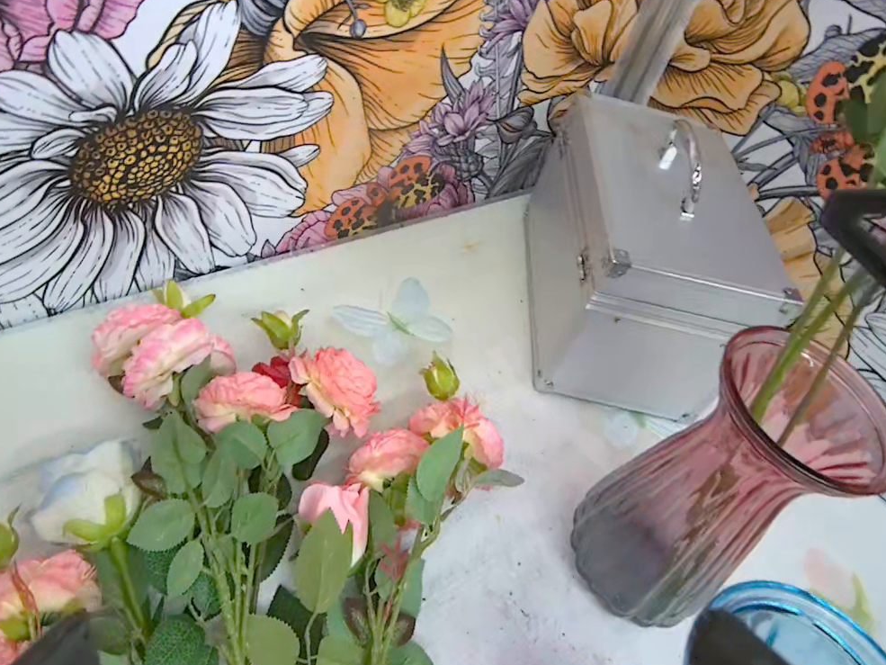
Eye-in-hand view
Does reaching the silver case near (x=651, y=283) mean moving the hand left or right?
right

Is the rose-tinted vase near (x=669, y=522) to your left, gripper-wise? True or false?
false

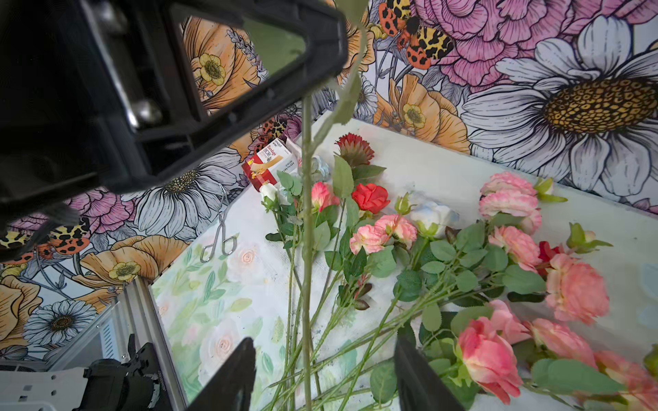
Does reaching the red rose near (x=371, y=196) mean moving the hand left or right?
right

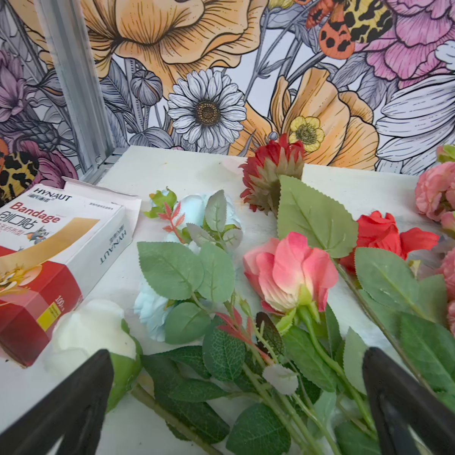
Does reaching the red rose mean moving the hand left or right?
right

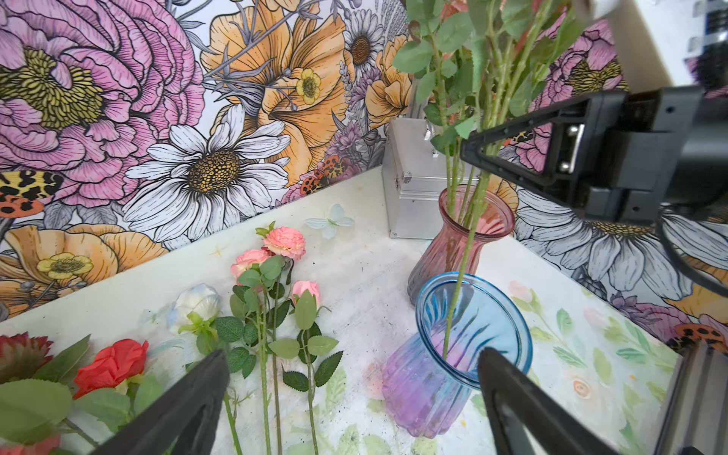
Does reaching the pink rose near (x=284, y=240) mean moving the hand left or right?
left

